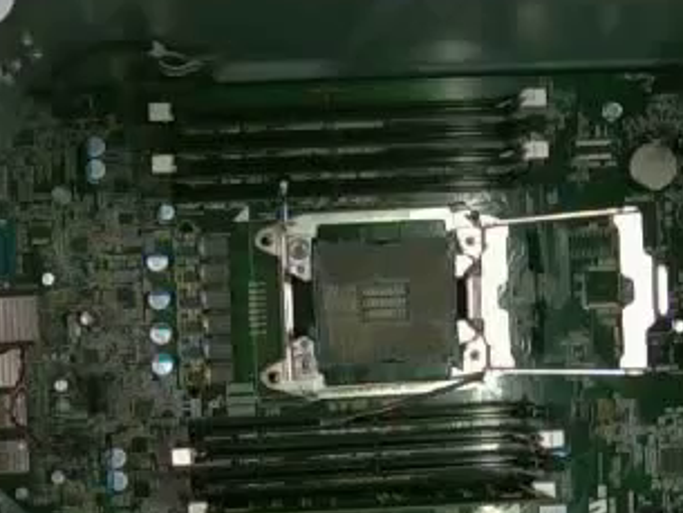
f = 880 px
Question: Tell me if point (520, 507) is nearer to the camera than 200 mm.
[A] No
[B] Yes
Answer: A

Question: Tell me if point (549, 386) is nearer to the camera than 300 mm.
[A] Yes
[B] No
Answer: B

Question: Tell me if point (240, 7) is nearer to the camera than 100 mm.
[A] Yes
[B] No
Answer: B

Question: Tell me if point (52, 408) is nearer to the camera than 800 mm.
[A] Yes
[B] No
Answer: A

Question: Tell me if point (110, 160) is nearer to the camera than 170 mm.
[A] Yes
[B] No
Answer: B

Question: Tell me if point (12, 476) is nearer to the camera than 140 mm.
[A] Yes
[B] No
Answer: B

